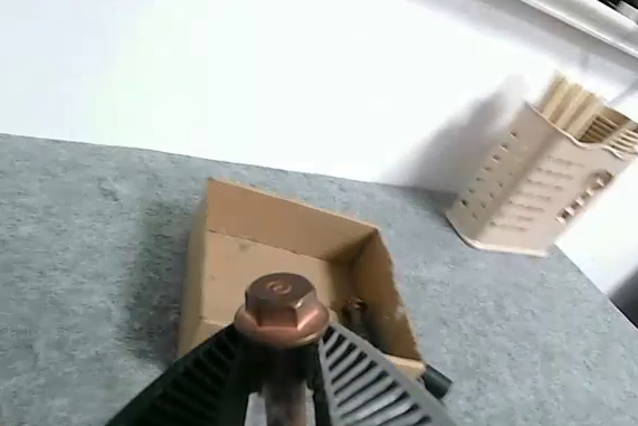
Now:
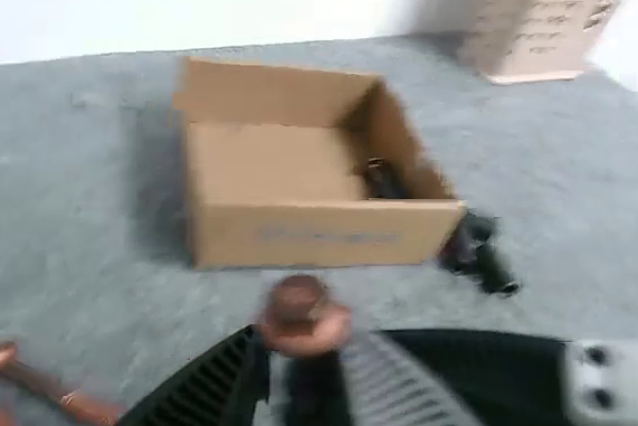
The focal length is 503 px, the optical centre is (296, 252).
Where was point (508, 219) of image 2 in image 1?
[462, 379]
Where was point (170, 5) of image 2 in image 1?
[207, 122]
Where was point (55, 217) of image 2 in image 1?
[59, 295]
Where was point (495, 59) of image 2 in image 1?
[478, 226]
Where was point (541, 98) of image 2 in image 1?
[511, 270]
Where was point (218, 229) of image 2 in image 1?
hidden
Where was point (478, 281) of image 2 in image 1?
out of view
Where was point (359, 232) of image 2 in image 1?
hidden
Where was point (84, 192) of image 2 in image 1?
[91, 277]
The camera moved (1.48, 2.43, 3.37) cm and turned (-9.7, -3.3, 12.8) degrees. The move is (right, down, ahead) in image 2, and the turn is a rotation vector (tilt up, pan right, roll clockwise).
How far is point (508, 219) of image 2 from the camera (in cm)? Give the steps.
Match in image 1: (462, 379)
Lens distortion: small
Without the rotation = (462, 379) rotated by (9.7, 3.3, -12.8) degrees = (505, 251)
Parallax in y = 251 − 219 = 32 px
Pixels from centre = 251 − 252 = -1 px
Depth = (focal length × move down − pixels from centre × move ahead) / parallax = (503 × 2.43 − (-1) × 3.37) / 32 = (1222.29 − (-3.37)) / 32 = 1225.66 / 32 = 38.3 cm
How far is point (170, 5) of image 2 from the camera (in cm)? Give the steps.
Match in image 1: (207, 122)
Lens distortion: small
Without the rotation = (207, 122) rotated by (9.7, 3.3, -12.8) degrees = (195, 50)
Parallax in y = 50 − 5 = 45 px
Pixels from centre = 50 − 252 = -202 px
Depth = (focal length × move down − pixels from centre × move ahead) / parallax = (503 × 2.43 − (-202) × 3.37) / 45 = (1222.29 − (-680.74)) / 45 = 1903.03 / 45 = 42.3 cm
